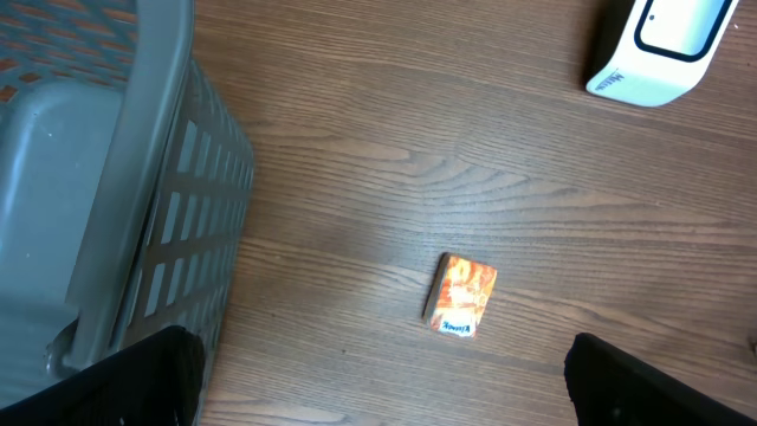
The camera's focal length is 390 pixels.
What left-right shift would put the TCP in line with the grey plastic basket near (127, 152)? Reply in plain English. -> Just about 7.6 cm to the left.
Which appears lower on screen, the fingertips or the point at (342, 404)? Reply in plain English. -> In the picture, the point at (342, 404) appears lower than the fingertips.
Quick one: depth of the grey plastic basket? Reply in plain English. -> It's about 11.6 cm away.
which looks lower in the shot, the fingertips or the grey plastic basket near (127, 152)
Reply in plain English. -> In the shot, the fingertips appear lower than the grey plastic basket near (127, 152).
